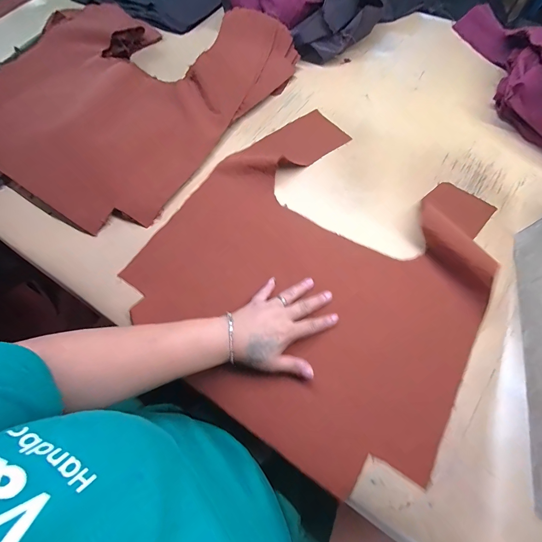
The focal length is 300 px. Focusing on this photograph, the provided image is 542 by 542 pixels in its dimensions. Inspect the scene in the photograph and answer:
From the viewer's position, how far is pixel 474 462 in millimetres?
320

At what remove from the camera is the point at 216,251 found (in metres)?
0.455

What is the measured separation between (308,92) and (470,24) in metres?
0.406

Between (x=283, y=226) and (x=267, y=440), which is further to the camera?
(x=283, y=226)

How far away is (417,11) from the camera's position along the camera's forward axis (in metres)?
0.692

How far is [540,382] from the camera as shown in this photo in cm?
30.5

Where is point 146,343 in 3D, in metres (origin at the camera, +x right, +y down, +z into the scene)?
(-0.125, 0.073, 0.305)

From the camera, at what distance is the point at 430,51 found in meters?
0.620

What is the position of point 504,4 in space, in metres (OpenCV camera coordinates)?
(1.530, -1.747, 1.877)

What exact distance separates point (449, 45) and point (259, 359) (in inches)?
29.88

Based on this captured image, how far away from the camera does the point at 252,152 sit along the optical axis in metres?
0.532

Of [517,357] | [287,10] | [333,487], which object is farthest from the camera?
[287,10]

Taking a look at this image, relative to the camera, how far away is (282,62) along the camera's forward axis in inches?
23.38

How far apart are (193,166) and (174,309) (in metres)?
0.251

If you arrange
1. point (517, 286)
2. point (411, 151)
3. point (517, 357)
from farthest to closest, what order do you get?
point (411, 151) → point (517, 286) → point (517, 357)

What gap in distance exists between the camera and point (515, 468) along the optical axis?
1.026ft

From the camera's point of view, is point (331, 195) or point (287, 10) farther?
point (287, 10)

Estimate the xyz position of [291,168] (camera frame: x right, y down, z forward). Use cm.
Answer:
(3.4, -17.3, 49.5)

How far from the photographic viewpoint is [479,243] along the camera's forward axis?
42.7 centimetres

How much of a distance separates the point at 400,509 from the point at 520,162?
0.541 meters

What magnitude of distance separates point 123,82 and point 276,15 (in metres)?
0.318

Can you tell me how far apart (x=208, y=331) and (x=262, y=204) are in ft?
0.778
